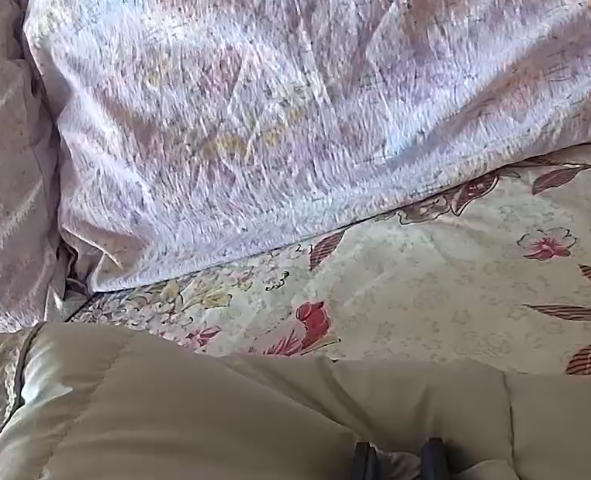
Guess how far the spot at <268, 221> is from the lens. approximately 11.6 inches
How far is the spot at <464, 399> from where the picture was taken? approximately 4.4 inches
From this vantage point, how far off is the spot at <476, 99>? approximately 9.8 inches
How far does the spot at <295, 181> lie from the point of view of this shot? approximately 11.4 inches
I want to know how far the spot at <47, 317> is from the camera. approximately 13.0 inches
